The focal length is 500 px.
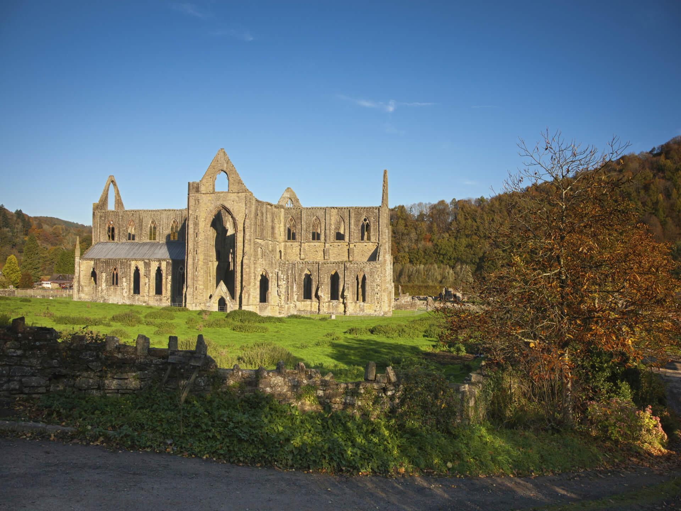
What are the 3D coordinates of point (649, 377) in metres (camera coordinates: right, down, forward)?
(8.13, 3.21, 13.18)

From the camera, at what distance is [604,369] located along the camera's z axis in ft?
42.4

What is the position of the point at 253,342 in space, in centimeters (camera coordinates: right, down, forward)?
(-376, 377, 2172)

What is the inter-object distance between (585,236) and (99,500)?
36.0ft

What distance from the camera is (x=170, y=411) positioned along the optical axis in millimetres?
9023

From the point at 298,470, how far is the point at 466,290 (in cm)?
745

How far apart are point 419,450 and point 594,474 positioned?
348 cm

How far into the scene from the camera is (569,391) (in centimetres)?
1184

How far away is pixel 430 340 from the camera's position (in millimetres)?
26797

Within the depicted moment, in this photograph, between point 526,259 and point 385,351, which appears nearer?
point 526,259

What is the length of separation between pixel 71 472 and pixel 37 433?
168 cm

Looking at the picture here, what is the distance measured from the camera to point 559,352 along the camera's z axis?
36.7 feet

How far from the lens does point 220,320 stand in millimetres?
31047

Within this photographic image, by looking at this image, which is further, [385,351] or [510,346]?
[385,351]

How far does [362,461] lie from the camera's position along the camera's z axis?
8664 millimetres

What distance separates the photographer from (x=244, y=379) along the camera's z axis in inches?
377

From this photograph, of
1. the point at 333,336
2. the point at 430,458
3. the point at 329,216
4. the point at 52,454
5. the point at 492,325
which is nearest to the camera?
the point at 52,454

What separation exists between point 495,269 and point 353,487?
802cm

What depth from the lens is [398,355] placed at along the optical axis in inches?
792

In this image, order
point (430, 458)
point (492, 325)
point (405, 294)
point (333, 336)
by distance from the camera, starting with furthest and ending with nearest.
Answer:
point (405, 294) > point (333, 336) > point (492, 325) > point (430, 458)

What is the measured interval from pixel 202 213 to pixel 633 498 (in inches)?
1548

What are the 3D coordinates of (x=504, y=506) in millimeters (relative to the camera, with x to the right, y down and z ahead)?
(2566, 3920, 7844)

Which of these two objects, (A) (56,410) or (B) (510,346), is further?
(B) (510,346)
